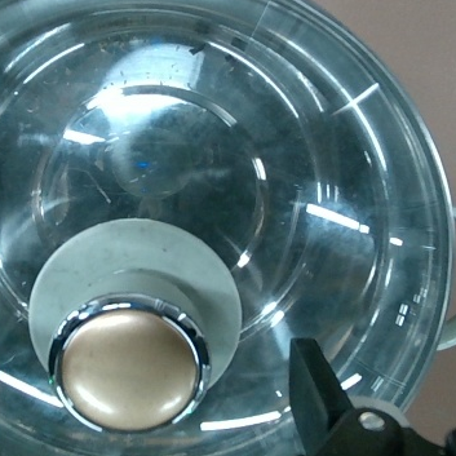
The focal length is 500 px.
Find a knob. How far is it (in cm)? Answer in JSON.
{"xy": [125, 364], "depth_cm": 14.0}
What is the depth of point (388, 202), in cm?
18.7
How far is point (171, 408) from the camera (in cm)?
14.2
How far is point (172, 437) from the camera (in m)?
0.196
